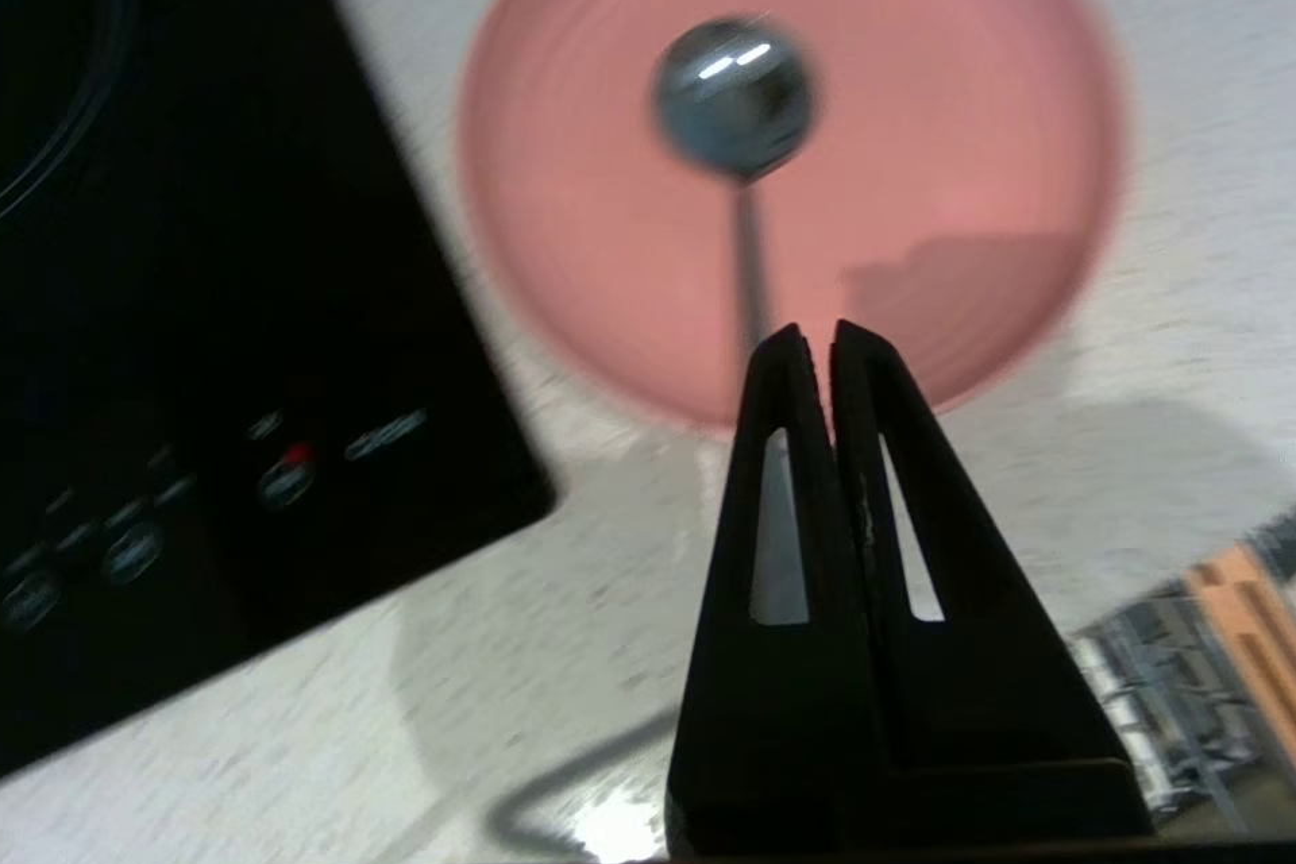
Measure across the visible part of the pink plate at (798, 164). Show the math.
Real size: about 19.6 cm
Endpoints: (459, 164), (1118, 164)
Apparent size = 1118 - 459 = 659 px
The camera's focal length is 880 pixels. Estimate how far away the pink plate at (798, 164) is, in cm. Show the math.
Depth = focal length * real size / apparent size = 880 * 19.6 / 659 = 26.2 cm
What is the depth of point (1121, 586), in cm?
25.1
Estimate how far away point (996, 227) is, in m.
0.27
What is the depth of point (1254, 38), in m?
0.29
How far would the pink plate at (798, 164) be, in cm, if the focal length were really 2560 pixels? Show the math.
Depth = focal length * real size / apparent size = 2560 * 19.6 / 659 = 76.1 cm
